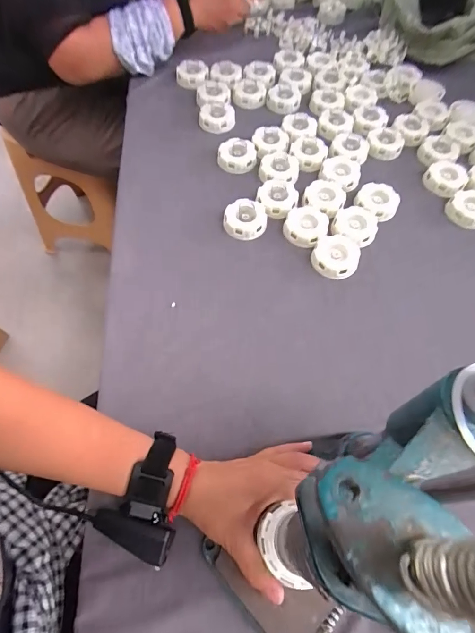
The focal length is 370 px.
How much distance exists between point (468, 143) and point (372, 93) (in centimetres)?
20.0

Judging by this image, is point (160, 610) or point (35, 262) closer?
point (160, 610)

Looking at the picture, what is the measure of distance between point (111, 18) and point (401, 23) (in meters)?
0.569

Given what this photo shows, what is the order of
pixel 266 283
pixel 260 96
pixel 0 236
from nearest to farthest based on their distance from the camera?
pixel 266 283 < pixel 260 96 < pixel 0 236

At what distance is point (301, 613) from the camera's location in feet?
1.023

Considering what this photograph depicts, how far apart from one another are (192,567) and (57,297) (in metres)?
1.139

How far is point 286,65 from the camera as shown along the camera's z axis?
0.740 meters

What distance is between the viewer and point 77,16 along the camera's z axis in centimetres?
58.0

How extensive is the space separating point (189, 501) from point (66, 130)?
849 mm

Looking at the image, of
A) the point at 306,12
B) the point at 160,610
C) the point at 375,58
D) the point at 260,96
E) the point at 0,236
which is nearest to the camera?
the point at 160,610

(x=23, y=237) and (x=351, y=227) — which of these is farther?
(x=23, y=237)

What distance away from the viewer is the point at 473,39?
720mm

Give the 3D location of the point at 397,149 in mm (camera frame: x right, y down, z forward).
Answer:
(271, -284, 636)

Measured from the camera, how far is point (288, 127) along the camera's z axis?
0.642 metres

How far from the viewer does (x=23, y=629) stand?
315mm

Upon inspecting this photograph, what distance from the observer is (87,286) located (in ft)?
4.201

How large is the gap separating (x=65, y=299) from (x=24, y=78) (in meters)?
0.696

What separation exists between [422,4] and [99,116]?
719mm

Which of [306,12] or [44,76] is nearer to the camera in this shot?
[44,76]

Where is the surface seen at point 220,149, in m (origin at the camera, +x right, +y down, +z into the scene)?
(-0.028, -0.271, 0.604)

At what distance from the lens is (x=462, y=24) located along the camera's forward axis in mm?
724

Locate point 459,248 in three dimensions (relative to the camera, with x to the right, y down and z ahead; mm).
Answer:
(327, -100, 557)

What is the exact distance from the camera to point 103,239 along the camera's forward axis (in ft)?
3.850
